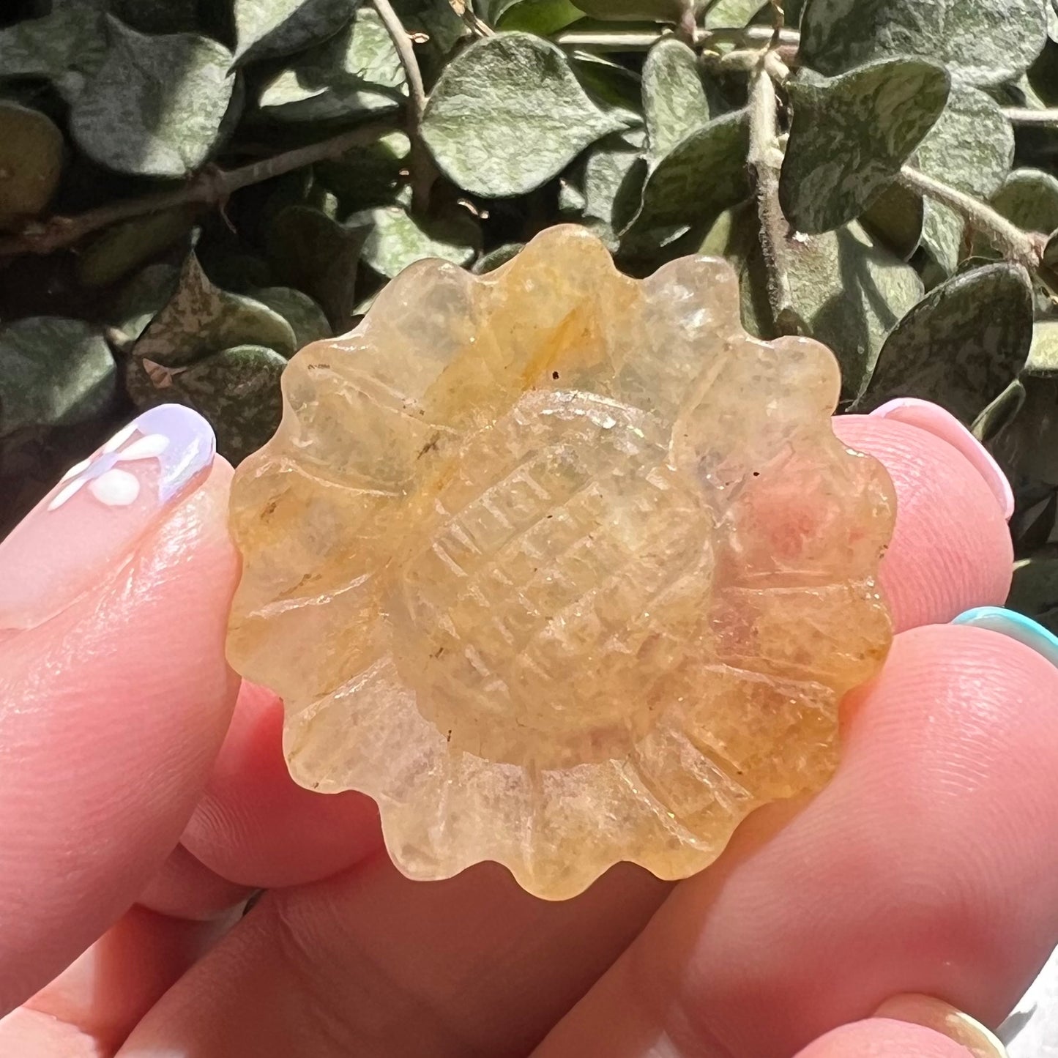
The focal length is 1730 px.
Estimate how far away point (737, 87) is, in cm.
13.4
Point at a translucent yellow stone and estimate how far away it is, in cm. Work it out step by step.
Position in the image: (562, 565)
Endpoints: (244, 570), (879, 554)
Span in the image = sqrt((879 - 244)**2 + (570 - 554)**2) = 635 px
Real span ~ 3.6 cm
Depth = focal length * real span / span in the image = 1730 * 3.6 / 635 = 9.8 cm
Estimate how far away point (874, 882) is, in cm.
9.7
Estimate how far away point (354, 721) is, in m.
0.099
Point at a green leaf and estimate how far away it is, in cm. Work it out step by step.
Position in the image: (509, 116)
Endpoints: (425, 139), (585, 94)
Span in the image = sqrt((585 - 425)**2 + (139 - 94)**2) = 166 px
Real span ~ 1.2 cm
Depth = focal length * real span / span in the image = 1730 * 1.2 / 166 = 12.5 cm
